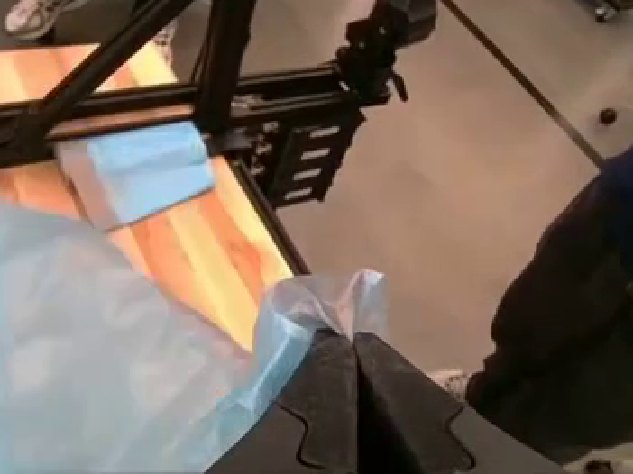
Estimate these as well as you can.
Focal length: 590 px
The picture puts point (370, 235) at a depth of 5.6 ft.
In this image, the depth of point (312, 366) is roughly 0.3 ft.
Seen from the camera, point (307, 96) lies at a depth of 2.5 ft.
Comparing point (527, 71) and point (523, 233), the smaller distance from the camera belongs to point (523, 233).
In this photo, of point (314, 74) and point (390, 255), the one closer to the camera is point (314, 74).
